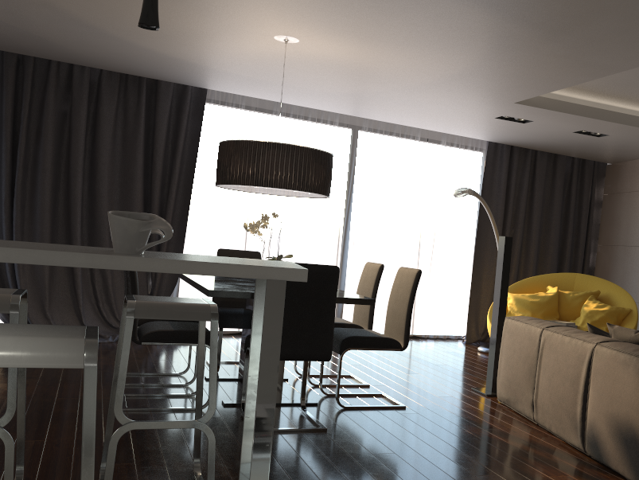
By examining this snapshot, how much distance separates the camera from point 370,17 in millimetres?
4356

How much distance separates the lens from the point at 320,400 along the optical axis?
485 centimetres

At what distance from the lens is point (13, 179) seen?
6.85 metres

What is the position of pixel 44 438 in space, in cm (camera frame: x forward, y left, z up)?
(365, 136, -99)

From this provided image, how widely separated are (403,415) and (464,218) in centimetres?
470

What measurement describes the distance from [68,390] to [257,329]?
2400 mm

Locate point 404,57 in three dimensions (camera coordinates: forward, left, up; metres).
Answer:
(5.15, -0.63, 1.34)

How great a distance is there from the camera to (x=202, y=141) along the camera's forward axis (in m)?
7.58

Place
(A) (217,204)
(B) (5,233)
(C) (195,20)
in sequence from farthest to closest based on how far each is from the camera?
(A) (217,204), (B) (5,233), (C) (195,20)

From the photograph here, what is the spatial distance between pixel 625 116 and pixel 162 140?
179 inches

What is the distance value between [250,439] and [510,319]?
2809 millimetres

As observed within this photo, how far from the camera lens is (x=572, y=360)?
13.1ft

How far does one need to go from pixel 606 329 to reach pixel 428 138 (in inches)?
129

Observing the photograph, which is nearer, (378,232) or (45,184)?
(45,184)

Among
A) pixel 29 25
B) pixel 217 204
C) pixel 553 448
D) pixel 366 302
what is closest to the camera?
pixel 553 448

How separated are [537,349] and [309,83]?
126 inches

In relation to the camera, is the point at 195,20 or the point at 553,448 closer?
the point at 553,448

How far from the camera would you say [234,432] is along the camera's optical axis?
3937 mm

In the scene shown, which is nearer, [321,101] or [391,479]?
[391,479]

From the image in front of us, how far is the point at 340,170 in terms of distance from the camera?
26.8 feet

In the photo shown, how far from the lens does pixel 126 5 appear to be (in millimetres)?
4745

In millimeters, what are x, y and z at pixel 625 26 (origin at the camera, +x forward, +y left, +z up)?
(3923, -1780, 1245)

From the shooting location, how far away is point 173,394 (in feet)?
15.5
